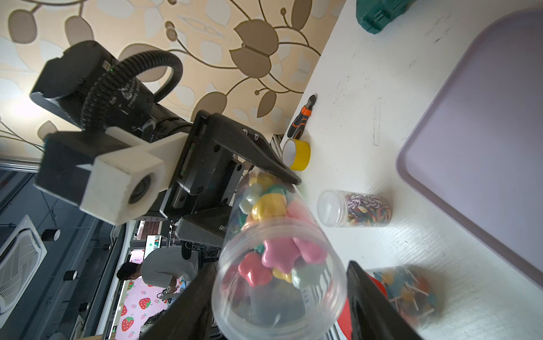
Projected onto the approach axis, the distance from the fingertips to the lilac tray at x=470, y=159 comes to 156 mm.
Relative to my fingers, the jar at x=344, y=208 is on my right.
